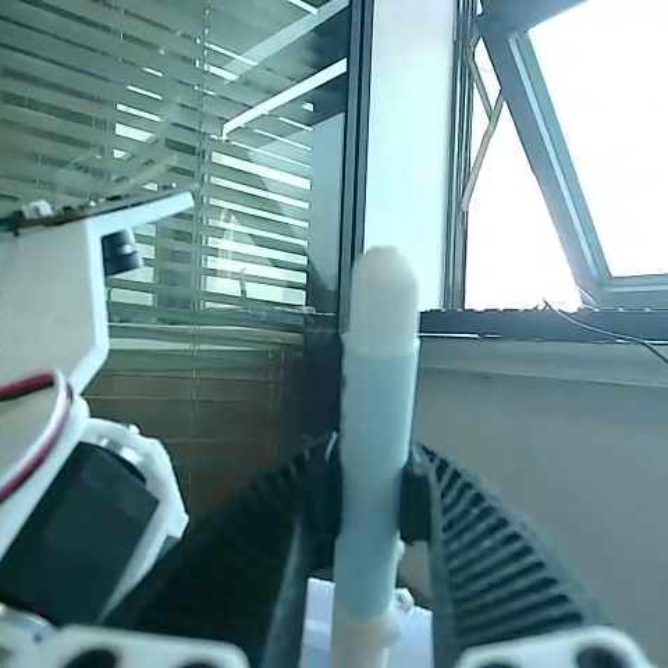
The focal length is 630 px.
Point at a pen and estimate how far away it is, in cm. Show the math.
Location: (370, 461)
Endpoints: (340, 456), (407, 459)
Span in the image = sqrt((407 - 340)**2 + (459 - 456)**2) = 67 px
True span ~ 1.3 cm
Distance = focal length * true span / span in the image = 630 * 1.3 / 67 = 12.2 cm
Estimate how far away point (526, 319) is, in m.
0.539
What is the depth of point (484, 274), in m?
0.817
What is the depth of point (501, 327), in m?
0.565
